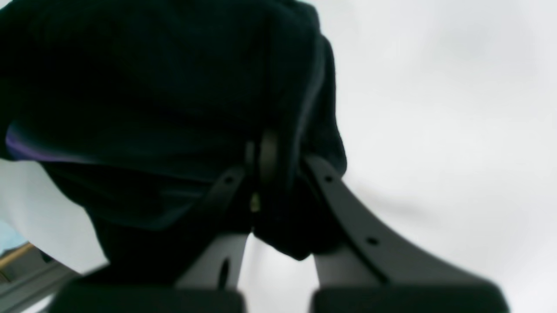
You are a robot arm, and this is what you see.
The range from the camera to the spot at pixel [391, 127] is 19 cm.
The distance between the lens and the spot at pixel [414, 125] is 18 cm.
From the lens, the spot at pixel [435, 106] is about 18 cm away.
